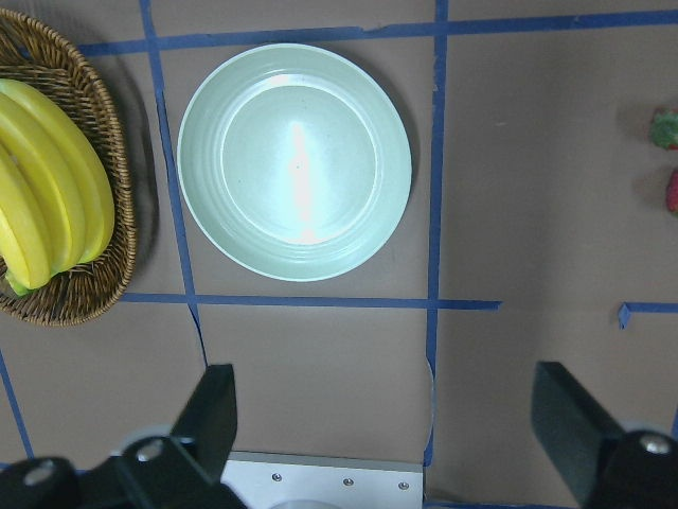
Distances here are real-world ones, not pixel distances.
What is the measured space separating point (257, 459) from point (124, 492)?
502 mm

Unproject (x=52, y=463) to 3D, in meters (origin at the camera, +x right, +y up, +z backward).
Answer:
(-0.057, -0.041, -0.095)

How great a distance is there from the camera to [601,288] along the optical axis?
0.440 metres

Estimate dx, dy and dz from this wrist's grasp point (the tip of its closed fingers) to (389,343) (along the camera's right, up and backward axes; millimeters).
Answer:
(30, -50, -326)

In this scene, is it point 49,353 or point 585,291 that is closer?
point 585,291

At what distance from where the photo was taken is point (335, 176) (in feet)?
1.405

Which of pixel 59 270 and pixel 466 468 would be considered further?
pixel 466 468

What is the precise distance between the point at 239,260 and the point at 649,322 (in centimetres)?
37.4

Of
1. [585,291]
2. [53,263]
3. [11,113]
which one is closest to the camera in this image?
[11,113]

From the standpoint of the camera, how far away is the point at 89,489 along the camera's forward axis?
0.095 metres

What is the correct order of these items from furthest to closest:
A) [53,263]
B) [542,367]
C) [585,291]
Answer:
[585,291] > [53,263] > [542,367]

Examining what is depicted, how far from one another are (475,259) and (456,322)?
0.217 ft

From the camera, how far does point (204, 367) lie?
523 mm

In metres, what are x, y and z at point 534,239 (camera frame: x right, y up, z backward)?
(0.163, 0.012, -0.432)

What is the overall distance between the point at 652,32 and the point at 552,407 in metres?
0.357

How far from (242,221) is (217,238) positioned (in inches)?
1.04

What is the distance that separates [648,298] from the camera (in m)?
0.437

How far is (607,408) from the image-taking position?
48.1cm

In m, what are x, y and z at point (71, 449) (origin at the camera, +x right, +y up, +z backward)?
(-0.330, -0.235, -0.589)

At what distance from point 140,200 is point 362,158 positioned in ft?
0.704

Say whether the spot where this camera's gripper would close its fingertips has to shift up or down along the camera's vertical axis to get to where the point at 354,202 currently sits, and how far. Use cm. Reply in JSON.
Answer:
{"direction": "up", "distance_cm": 8.3}

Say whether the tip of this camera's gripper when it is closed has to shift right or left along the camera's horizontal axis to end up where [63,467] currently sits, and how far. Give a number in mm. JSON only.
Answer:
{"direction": "left", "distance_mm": 66}

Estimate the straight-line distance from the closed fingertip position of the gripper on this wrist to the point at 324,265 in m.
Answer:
0.290

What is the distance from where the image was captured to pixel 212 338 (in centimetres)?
50.9

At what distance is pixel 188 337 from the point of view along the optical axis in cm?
51.2

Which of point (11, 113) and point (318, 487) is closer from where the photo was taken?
point (11, 113)

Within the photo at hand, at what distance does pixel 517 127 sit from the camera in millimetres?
401
